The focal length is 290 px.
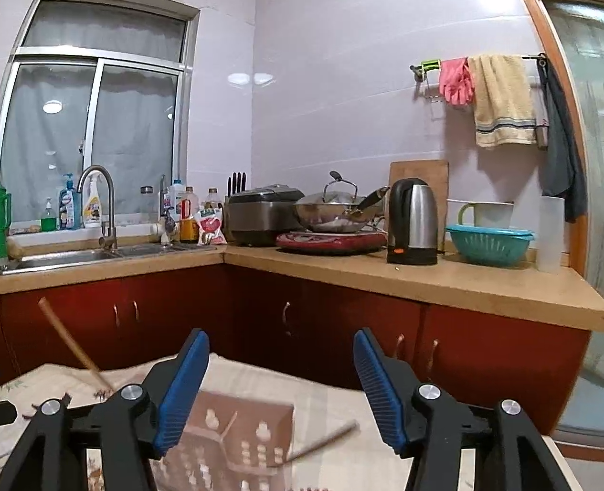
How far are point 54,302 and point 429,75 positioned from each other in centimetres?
151.6

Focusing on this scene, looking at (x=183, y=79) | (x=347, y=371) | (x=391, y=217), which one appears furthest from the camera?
(x=183, y=79)

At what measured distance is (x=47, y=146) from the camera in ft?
3.447

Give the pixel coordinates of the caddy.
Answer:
(234, 454)

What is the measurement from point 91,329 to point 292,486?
0.738 m

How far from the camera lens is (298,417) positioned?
428mm

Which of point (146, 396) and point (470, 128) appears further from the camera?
point (470, 128)

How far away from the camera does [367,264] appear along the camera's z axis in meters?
0.771

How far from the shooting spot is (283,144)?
1.583 metres

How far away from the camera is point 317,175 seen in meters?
1.444

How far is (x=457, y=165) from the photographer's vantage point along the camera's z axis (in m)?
0.981

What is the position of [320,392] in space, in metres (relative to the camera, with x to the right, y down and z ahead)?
(0.039, 0.281, 0.516)

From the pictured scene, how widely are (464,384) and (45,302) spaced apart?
3.489ft

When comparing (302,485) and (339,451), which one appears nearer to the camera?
(302,485)

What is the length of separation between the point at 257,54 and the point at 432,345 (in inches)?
77.93

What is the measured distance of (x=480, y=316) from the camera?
18.77 inches

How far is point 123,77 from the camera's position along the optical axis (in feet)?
4.285

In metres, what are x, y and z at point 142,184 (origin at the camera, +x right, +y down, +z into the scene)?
(-0.891, -0.355, 1.463)
